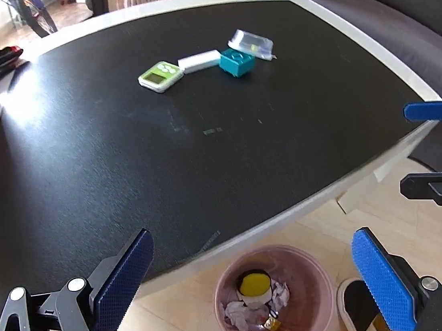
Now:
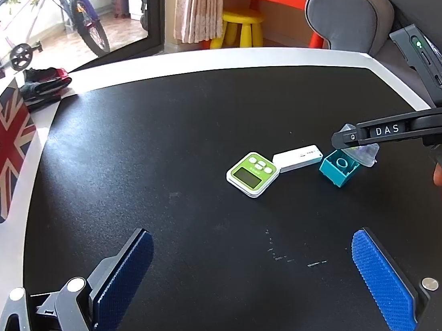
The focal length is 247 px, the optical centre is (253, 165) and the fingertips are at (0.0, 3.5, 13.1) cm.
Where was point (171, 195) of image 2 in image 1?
[96, 102]
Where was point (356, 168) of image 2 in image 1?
[252, 59]
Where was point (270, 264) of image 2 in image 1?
[170, 134]
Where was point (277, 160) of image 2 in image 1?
[181, 63]
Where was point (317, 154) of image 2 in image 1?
[217, 56]
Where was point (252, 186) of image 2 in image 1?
[158, 82]
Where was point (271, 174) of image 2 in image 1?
[175, 73]
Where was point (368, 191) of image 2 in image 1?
[267, 79]
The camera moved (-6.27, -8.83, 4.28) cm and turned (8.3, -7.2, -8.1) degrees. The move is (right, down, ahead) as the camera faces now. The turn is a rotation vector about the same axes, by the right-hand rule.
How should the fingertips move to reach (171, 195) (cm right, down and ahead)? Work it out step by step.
Same point in image 1: (96, 102)
Lens distortion: too large to triangulate
Depth: about 22.7 cm
Right of the camera: about -7.8 cm
Down from the camera: about 2.9 cm
From the fingertips = (right, down, depth) - fingertips = (-7.8, 2.9, 22.7) - (0.0, 3.5, 13.1) = (-7.8, -0.6, 9.6) cm
Is that point where the fingertips would close? no
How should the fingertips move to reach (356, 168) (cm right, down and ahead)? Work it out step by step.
Same point in image 1: (252, 59)
Lens distortion: too large to triangulate
Depth: about 25.4 cm
Right of the camera: about 11.3 cm
Down from the camera: about 0.3 cm
From the fingertips = (right, down, depth) - fingertips = (11.3, 0.3, 25.4) - (0.0, 3.5, 13.1) = (11.3, -3.2, 12.3) cm
Is that point where the fingertips would close? no
